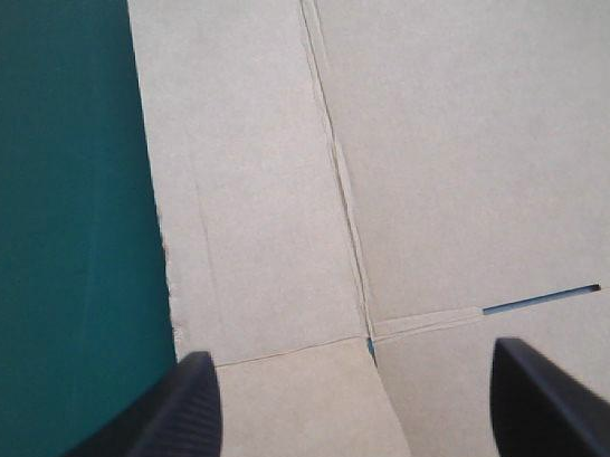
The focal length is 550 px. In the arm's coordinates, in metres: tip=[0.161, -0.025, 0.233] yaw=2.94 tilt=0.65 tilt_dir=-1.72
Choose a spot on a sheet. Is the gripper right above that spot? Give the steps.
Sheet: at (496, 167)
Spot straight below the gripper: (364, 394)
Gap right in the image ≈ 0.079 m
Gap up in the image ≈ 0.121 m
Image right, in the arm's axes = (cos(yaw), sin(yaw)) = (cos(2.94), sin(2.94)) = (-0.980, 0.200)
Image up, in the arm's axes = (-sin(yaw), cos(yaw)) = (-0.200, -0.980)
Move = gap right × image right + gap up × image up = 0.079 × (-0.980, 0.200) + 0.121 × (-0.200, -0.980) = (-0.102, -0.103) m
Goal = tip + move = (0.161, -0.025) + (-0.102, -0.103) = (0.059, -0.128) m
Length of the move = √((-0.102)² + (-0.103)²) = 0.145 m
Lined up (within 0.02 m)? 0.145 ≥ 0.02, so no
